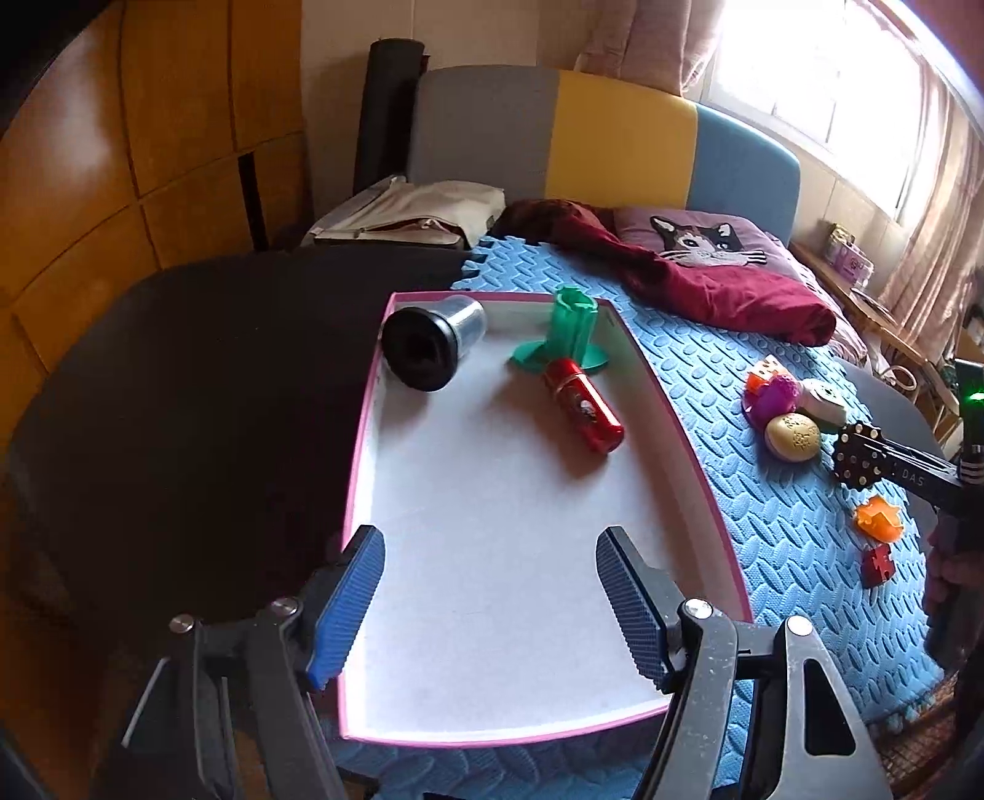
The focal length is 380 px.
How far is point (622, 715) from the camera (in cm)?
13.3
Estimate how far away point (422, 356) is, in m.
0.24
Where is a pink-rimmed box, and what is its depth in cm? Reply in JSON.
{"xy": [490, 637], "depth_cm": 15.9}
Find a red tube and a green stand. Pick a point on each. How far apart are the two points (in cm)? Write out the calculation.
Red tube: pixel (565, 379), depth: about 24.5 cm
Green stand: pixel (575, 312), depth: about 24.3 cm
Offset across the image: about 4.7 cm
Depth offset = 24.5 - 24.3 = 0.2 cm
Straight-line distance = sqrt(offset across the image^2 + depth offset^2) = sqrt(4.7^2 + 0.2^2) = 4.7 cm
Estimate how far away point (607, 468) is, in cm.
22.7
